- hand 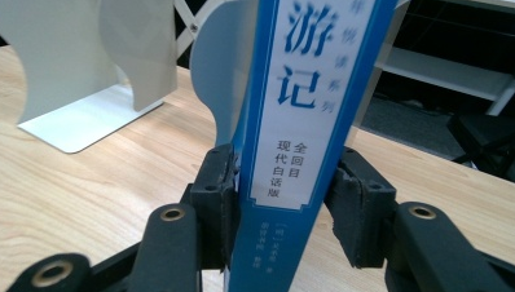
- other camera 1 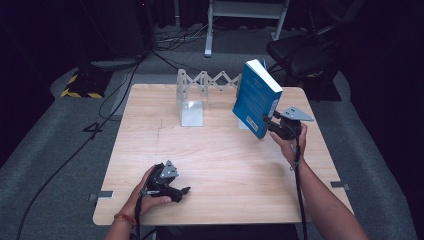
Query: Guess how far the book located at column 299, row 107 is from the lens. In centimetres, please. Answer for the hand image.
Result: 7.1 cm
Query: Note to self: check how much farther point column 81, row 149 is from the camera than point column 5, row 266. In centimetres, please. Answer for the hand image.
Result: 9.4 cm
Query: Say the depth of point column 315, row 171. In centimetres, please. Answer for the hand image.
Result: 8.0 cm
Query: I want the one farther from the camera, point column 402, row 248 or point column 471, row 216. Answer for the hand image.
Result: point column 471, row 216
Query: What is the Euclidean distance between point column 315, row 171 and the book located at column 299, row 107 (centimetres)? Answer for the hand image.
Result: 2.0 cm
